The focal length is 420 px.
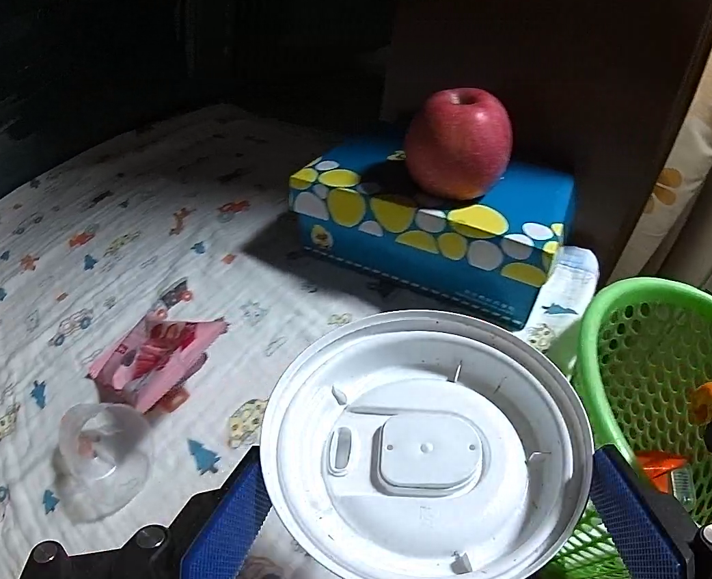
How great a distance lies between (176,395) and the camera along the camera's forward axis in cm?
28.6

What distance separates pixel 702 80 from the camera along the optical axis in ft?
1.377

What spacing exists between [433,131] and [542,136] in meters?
0.164

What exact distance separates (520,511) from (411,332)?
6.6cm

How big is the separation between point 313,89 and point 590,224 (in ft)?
1.629

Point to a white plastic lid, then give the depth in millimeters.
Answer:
(423, 452), 113 millimeters

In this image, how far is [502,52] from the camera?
348 millimetres

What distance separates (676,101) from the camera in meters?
0.272

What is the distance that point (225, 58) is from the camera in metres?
0.717

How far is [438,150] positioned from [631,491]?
9.97 inches

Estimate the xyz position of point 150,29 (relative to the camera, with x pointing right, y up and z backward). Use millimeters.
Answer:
(-385, 466, -579)

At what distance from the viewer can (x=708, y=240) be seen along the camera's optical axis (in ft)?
1.799

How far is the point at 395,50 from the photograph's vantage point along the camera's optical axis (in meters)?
0.412

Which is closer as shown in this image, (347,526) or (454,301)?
(347,526)

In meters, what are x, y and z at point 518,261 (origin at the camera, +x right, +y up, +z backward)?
(0.114, 0.022, -0.284)

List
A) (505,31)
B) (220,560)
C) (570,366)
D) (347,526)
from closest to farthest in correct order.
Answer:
(220,560) → (347,526) → (570,366) → (505,31)

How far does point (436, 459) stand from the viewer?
0.110 metres

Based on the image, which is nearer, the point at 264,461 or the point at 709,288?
the point at 264,461
